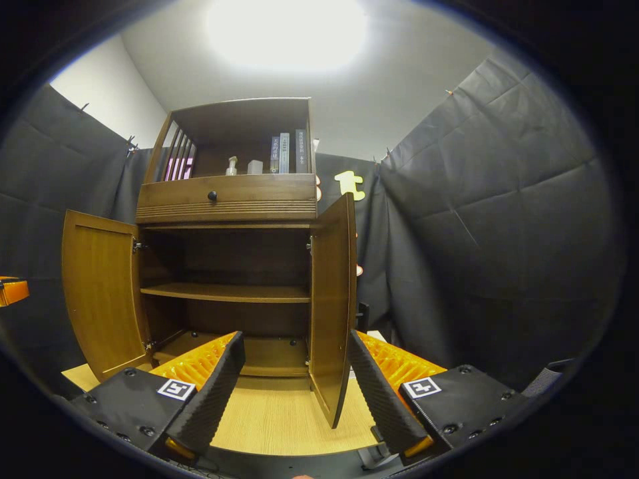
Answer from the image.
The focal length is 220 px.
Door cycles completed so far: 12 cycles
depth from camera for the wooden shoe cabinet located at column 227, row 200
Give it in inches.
About 21.0 inches from the camera.
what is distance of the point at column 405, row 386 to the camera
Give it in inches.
Around 2.6 inches.
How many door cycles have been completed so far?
12 cycles
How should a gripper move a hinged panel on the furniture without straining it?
Swing it gently along its hinge arc
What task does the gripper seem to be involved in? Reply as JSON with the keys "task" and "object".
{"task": "opening or closing doors", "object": "cabinet"}
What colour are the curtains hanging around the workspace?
Black or dark grey
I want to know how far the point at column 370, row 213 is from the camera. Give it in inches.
About 56.7 inches.
